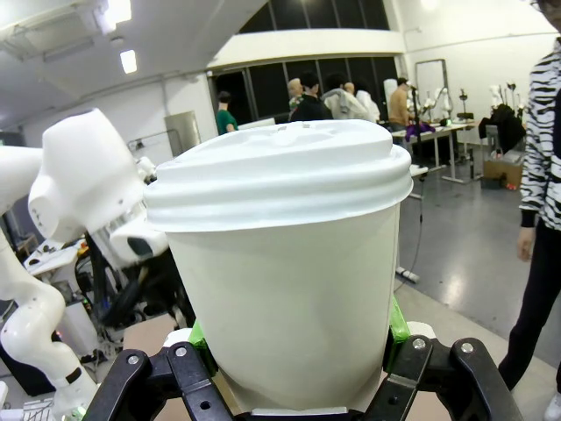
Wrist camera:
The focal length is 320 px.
**Question:** How far is the surface at <491, 258> from where the picture was taken? Answer in metres.
**Answer:** It's roughly 2.30 m from the lens.

**Question:** camera to the surface at <169, 31> distance pls
Answer in metres.
**Answer:** About 3.22 m from the camera.

**Question:** Tell me by how much the surface at <184, 98> is farther from the camera than the surface at <471, 298>. Answer in metres.
**Answer:** Estimated 4.23 m.

**Question:** How much more distant from the viewpoint is the surface at <308, 100> than the surface at <74, 253>? Answer in metres.
**Answer:** Roughly 1.08 m.

**Question:** 3 m — is the surface at <476, 190> closer than that to the camera?
**Answer:** no

